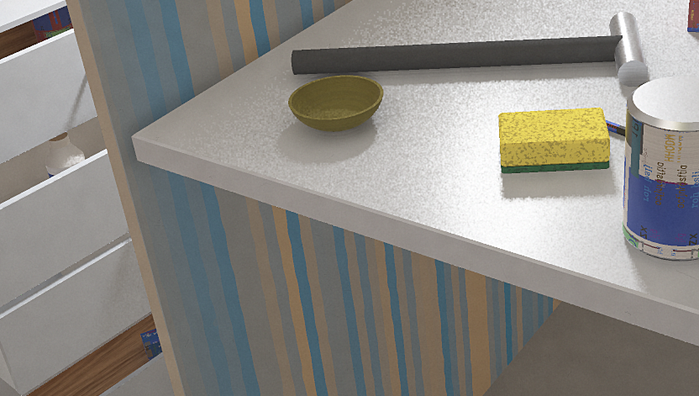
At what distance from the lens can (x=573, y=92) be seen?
37.04 inches

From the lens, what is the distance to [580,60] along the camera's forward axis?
0.98m

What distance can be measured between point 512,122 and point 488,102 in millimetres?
96

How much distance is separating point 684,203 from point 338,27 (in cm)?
53.9

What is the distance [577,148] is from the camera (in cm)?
81.6

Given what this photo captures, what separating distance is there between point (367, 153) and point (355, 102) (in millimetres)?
87

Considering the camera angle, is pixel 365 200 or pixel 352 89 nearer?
pixel 365 200

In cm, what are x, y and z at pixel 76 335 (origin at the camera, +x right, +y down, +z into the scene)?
(-40.0, 20.2, 150.7)

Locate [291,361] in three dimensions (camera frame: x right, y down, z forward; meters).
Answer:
(-0.073, 0.207, 1.295)

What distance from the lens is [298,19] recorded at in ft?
3.74

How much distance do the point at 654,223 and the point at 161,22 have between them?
0.51m

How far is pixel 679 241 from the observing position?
701 mm

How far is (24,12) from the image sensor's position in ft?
4.96

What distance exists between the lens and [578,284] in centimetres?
71.9

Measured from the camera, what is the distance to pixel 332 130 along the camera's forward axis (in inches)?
35.97

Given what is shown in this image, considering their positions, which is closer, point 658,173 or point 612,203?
point 658,173

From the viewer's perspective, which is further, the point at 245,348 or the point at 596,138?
the point at 245,348
